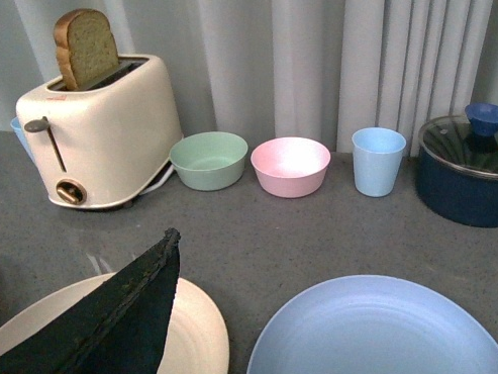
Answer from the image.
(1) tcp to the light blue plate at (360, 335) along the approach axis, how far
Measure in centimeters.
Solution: about 17.5 centimeters
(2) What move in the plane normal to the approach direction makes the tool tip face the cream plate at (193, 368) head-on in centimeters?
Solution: 11.0 centimeters to the left and 26.4 centimeters down
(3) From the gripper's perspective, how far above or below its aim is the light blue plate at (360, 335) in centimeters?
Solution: 27.3 centimeters down
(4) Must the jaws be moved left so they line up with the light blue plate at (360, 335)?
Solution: no
